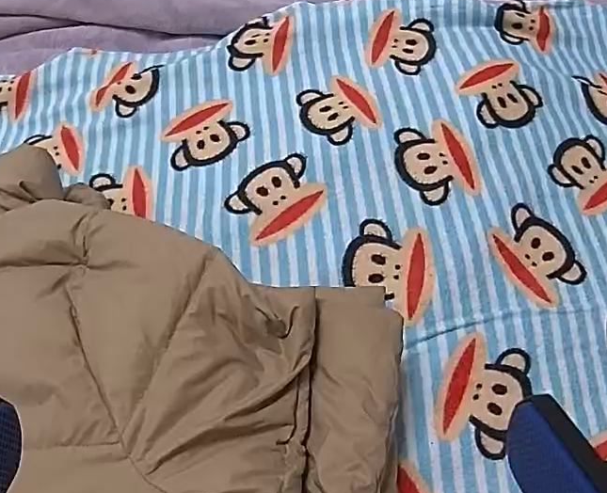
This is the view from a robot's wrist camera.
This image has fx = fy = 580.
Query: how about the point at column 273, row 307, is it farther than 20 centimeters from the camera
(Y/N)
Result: Y
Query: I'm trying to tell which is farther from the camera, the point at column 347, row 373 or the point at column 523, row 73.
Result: the point at column 523, row 73
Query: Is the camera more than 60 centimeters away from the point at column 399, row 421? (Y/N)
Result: N
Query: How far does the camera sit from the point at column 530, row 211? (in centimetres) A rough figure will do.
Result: 47 centimeters
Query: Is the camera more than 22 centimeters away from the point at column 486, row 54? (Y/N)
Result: Y
